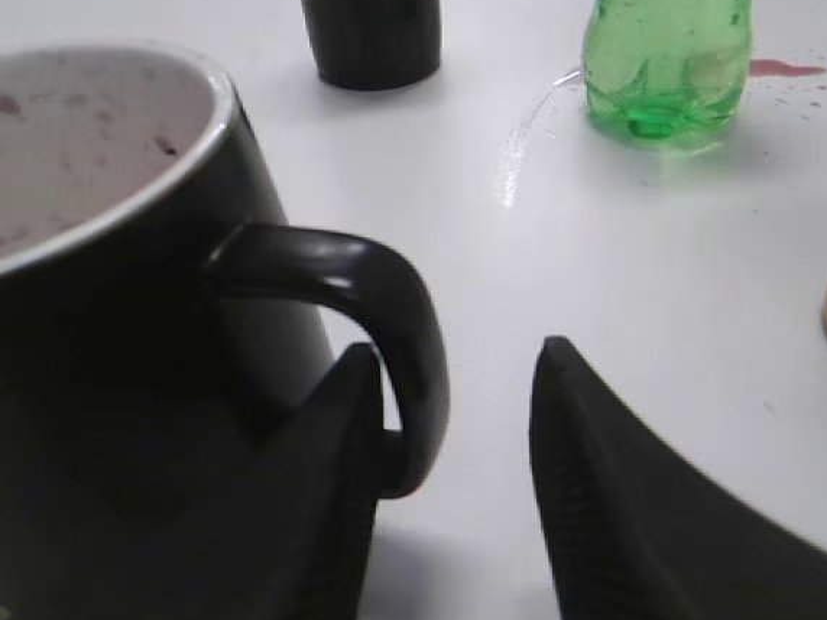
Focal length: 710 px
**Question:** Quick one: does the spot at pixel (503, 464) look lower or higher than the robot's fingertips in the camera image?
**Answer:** lower

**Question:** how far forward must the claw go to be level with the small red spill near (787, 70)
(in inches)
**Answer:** 7.5

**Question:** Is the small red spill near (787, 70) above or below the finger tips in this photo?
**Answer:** above

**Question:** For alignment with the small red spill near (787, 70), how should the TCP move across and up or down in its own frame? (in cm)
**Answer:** right: 13.7, up: 2.1

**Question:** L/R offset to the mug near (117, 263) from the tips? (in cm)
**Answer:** left: 4.4

